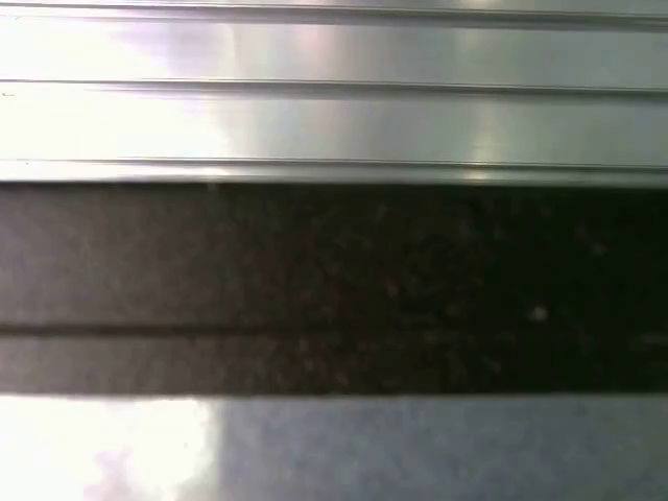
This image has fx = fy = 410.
1. Report the depth value at the point at (10, 136). I need it in metres. Reply in plain English.
0.195 m or so.
2. Q: distance between the point at (358, 151) and the point at (186, 77)? I need it in metres. Reply in plain English.
roughly 0.089 m
3. Estimate how far from the lens the point at (0, 163) is. I need it in metres. Reply in plain English.
Around 0.194 m.
4. how far apart the point at (29, 138) and the point at (10, 136)
I need it in metres. Reply in plain English.
That's roughly 0.009 m.
5. camera to the point at (358, 151) distance pls
I need it in metres. Reply in plain English.
0.195 m, roughly.
6. I want to know how far the point at (29, 138) is from the camera. I need it in metres. Reply in plain English.
Looks like 0.195 m.
7. From this vantage point, how far off is the point at (200, 62)? I need it in metres. Reply in plain English.
The point at (200, 62) sits about 0.195 m away.
8. For this image, determine the depth of the point at (192, 80). I need it in metres. Reply in plain English.
About 0.195 m from the camera.
